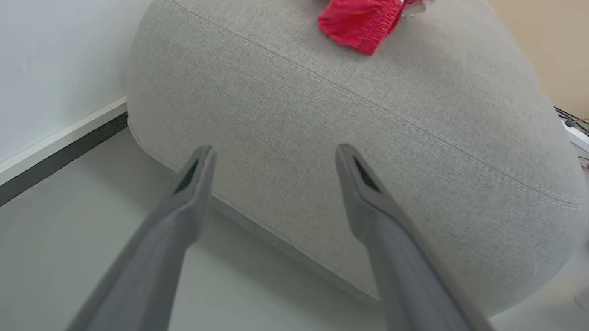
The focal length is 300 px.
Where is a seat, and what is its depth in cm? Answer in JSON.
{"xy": [365, 141], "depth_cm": 28.0}
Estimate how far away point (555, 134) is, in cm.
30.0
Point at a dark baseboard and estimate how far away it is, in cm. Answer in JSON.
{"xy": [2, 190], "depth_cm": 40.2}
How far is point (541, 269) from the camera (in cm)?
26.9
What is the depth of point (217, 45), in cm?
31.4
